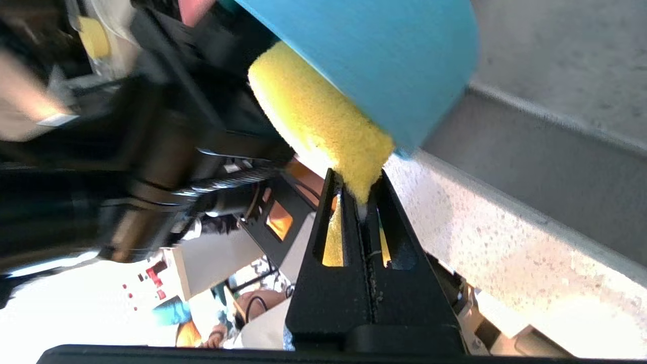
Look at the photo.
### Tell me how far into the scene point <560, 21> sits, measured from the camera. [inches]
14.4 in

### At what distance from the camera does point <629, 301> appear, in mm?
246 mm

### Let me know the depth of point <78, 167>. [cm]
15.3 cm

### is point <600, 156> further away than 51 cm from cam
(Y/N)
N

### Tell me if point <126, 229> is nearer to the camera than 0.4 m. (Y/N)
Y

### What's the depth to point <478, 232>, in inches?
12.5 in

